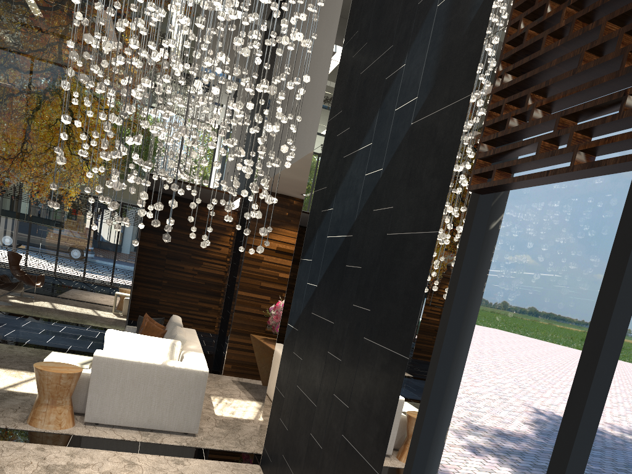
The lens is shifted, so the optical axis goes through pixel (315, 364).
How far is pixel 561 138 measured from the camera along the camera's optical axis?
1474 mm

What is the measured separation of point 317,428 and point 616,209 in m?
2.32

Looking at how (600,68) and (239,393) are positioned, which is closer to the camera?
(600,68)

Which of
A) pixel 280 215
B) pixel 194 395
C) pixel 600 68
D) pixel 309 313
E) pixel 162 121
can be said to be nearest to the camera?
pixel 600 68

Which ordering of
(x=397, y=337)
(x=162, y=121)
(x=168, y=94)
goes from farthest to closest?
(x=162, y=121), (x=168, y=94), (x=397, y=337)

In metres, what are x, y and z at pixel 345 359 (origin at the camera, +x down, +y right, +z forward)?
(-0.03, 0.17, 3.11)

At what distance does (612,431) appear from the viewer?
128 cm

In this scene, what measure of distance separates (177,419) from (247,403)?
5.77 feet

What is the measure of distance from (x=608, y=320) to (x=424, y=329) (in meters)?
1.01

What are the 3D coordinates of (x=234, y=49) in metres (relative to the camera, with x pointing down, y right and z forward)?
(-1.85, -0.47, 3.11)

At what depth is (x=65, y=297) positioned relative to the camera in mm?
8522

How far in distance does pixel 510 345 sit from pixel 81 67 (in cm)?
770

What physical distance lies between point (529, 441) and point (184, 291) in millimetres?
11024

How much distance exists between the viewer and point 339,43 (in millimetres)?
4317

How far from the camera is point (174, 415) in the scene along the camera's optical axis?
5.03m

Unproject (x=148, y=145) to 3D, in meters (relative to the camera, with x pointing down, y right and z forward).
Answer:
(-3.46, -2.64, 8.38)

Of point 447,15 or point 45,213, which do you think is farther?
point 45,213

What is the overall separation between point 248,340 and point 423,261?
590cm

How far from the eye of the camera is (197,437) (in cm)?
513

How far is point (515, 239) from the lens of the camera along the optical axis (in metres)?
1.75

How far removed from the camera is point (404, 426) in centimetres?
229

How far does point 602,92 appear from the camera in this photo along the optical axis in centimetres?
139

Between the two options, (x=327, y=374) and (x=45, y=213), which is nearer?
(x=327, y=374)
